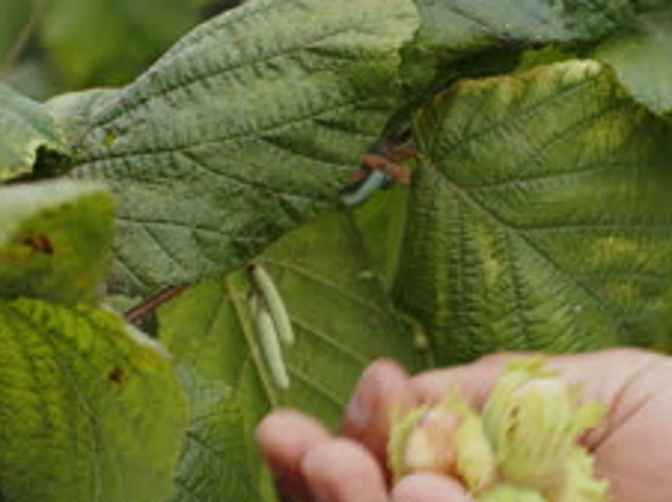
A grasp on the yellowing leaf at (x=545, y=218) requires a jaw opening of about 88 millimeters.
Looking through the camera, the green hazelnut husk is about 533 millimeters away.
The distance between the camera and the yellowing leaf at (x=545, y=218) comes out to 621 millimeters.
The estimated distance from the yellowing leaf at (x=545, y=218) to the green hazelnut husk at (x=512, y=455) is 109 millimeters.
